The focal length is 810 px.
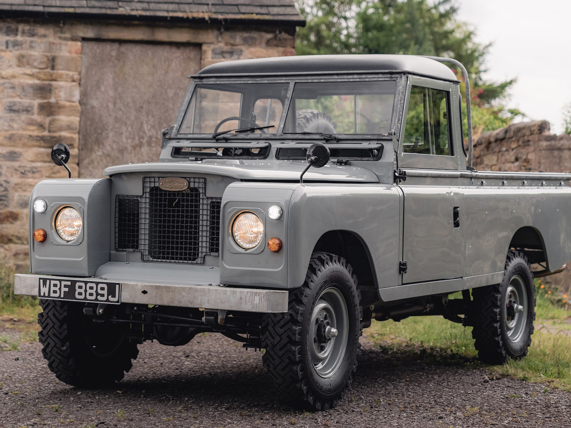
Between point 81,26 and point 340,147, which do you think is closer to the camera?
point 340,147

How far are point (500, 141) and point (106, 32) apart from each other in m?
5.47

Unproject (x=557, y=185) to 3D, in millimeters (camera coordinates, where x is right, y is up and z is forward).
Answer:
(2484, 258, 7393)

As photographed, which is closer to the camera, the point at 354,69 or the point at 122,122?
the point at 354,69

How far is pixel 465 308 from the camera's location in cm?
659

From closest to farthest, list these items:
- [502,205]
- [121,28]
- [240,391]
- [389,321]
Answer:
[240,391], [502,205], [389,321], [121,28]

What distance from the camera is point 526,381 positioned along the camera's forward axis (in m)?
5.94

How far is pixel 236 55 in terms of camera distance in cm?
1022

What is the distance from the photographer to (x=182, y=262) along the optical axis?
16.0ft

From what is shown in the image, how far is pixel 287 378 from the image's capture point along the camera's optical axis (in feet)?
14.8

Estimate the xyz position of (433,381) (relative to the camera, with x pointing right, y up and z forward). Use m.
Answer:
(1.07, -1.21, 5.84)

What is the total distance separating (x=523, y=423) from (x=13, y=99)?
7.46 metres

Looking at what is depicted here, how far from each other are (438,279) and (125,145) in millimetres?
5685

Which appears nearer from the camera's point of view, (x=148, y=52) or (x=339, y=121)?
(x=339, y=121)

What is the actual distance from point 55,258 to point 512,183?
3.75m

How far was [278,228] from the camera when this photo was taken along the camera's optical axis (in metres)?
4.30

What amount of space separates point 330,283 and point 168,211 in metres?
1.08

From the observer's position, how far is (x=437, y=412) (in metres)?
4.90

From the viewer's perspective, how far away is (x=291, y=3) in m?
10.5

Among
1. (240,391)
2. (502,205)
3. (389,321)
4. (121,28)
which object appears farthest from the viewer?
(121,28)

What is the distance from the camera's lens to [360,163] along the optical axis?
543 centimetres

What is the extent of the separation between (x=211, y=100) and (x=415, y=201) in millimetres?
1819

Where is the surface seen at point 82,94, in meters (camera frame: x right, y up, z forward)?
(-2.52, 1.48, 10.09)
